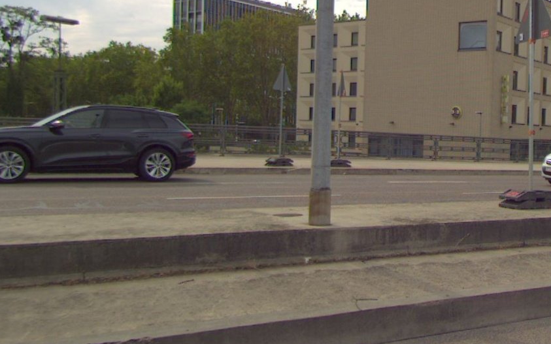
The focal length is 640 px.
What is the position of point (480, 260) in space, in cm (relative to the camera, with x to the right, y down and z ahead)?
(198, 84, 604)

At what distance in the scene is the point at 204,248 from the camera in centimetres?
583

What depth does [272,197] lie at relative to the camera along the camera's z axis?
1124 cm

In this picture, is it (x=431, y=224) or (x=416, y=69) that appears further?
(x=416, y=69)

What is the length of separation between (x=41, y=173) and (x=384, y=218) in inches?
386

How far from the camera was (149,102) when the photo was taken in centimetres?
7479

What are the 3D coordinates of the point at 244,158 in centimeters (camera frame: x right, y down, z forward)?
(-90, -43, 2053)

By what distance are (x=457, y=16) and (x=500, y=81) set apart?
6195 millimetres

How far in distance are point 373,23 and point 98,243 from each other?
174 feet

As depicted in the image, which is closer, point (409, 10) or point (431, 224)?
point (431, 224)

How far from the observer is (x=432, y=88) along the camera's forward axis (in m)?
51.8

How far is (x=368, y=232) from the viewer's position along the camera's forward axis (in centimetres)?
635

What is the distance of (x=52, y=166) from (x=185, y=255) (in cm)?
983

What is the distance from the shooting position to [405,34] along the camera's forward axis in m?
53.5

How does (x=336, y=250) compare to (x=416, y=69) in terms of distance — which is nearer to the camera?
(x=336, y=250)

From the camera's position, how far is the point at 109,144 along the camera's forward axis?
49.6 feet

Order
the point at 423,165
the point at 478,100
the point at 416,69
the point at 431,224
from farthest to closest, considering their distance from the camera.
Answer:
the point at 416,69
the point at 478,100
the point at 423,165
the point at 431,224

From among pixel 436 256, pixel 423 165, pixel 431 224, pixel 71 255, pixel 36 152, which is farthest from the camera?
pixel 423 165

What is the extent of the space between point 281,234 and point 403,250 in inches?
50.7

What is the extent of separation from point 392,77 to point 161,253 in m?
50.9

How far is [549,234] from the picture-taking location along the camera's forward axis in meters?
7.16

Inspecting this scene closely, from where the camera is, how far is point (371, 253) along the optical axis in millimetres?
6235

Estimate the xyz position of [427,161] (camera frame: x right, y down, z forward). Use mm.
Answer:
(5208, -327, 21734)
